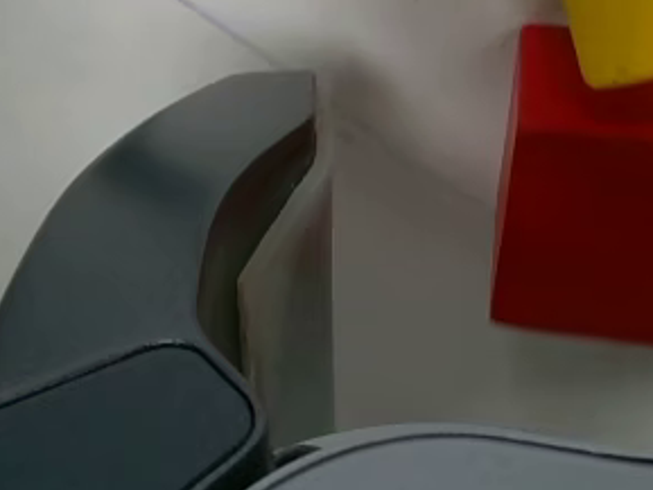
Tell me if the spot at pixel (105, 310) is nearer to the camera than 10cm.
yes
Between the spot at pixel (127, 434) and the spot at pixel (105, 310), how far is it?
Approximately 1.4cm.
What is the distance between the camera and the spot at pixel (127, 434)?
Around 6.9cm.
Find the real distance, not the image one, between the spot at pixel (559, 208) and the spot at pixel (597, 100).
Estimated: 1.7cm.
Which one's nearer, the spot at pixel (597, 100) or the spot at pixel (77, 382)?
the spot at pixel (77, 382)
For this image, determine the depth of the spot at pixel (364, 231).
The depth is 19.5cm.
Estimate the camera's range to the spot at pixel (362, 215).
Roughly 19.3cm from the viewpoint.
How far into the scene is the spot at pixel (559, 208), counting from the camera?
That's 13.3cm.
